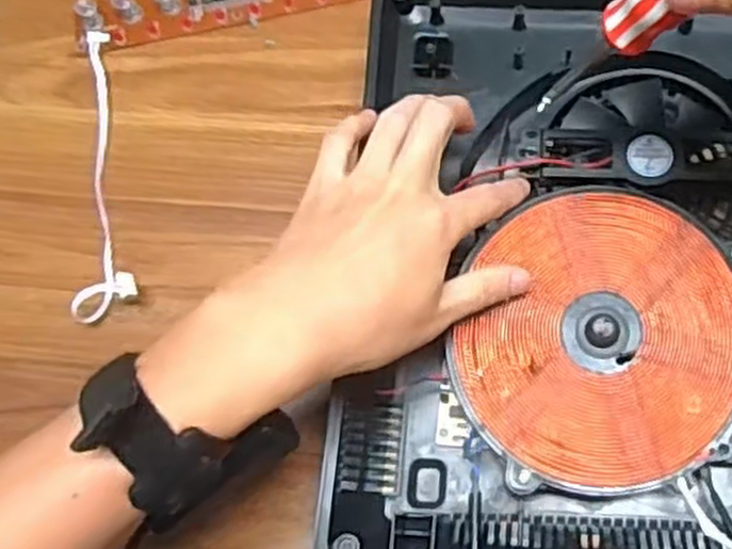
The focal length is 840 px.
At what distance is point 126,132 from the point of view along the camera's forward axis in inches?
21.93

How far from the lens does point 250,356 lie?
34.2cm

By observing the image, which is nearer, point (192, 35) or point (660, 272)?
point (660, 272)

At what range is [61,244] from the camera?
0.554 metres

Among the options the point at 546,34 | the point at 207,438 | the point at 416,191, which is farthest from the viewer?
the point at 546,34

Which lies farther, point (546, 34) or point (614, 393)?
point (546, 34)

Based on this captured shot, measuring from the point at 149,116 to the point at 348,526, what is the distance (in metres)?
0.287

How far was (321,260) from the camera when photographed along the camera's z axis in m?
0.360

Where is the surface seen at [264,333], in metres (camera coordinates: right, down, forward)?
(-0.038, 0.023, 0.344)

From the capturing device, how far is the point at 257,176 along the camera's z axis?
1.769 feet

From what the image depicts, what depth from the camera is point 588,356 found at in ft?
1.372

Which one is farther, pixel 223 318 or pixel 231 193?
pixel 231 193

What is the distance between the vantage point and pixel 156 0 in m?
0.570

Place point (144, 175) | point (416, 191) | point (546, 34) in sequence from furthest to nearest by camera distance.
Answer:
1. point (144, 175)
2. point (546, 34)
3. point (416, 191)

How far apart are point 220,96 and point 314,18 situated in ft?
0.262

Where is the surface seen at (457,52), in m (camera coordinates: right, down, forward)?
(0.056, -0.135, 0.508)

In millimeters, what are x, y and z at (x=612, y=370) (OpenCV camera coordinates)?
(125, 49, 414)

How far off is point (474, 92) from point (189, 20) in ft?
0.662

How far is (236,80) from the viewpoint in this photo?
0.559 meters

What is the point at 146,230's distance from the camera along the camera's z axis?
0.540 m

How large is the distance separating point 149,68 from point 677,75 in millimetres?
332

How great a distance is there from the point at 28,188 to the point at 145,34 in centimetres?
12.1

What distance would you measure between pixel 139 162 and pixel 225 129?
0.055 metres
